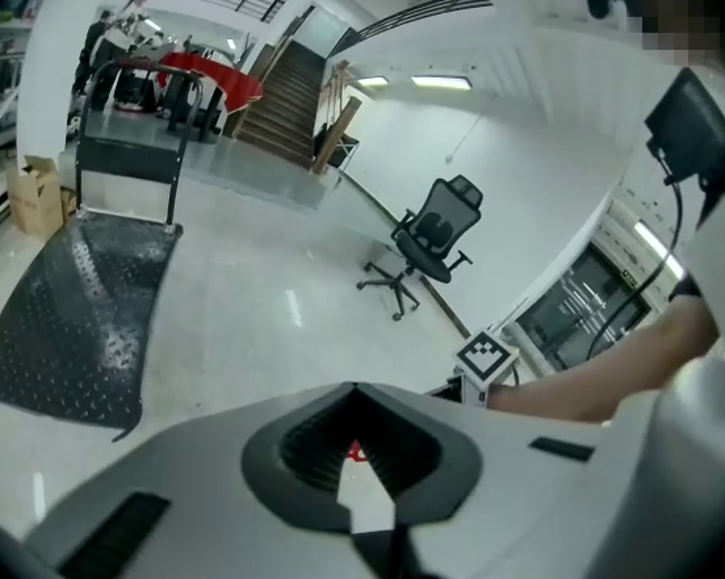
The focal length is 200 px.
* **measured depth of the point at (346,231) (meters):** 1.6
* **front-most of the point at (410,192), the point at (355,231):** point at (355,231)
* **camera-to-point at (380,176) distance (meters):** 3.4
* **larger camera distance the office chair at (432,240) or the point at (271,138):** point at (271,138)
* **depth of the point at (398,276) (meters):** 1.7
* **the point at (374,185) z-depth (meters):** 3.5
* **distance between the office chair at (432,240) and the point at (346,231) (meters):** 0.8
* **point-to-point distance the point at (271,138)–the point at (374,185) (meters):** 2.0
